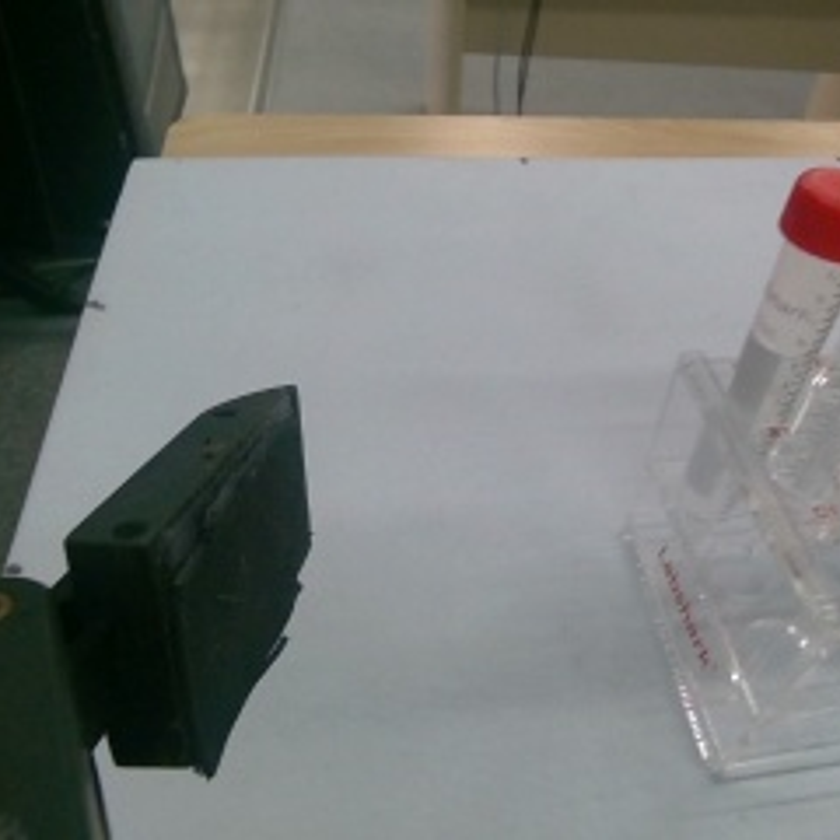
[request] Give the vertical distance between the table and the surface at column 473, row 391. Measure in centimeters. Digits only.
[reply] 0.0
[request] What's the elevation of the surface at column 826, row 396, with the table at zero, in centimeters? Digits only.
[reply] 7.1
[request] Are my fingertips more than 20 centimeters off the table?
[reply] Nope.
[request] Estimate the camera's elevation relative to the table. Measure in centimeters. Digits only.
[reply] 19.0
